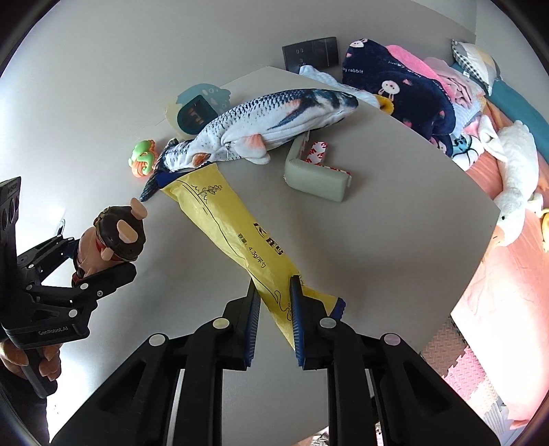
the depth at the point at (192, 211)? About 0.114 metres
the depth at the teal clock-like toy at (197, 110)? About 0.233 metres
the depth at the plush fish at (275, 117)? About 0.168 metres
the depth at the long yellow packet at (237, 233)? About 0.111 metres
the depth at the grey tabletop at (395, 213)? About 0.167 metres
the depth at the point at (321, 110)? About 0.169 metres
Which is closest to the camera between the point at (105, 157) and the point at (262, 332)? The point at (262, 332)
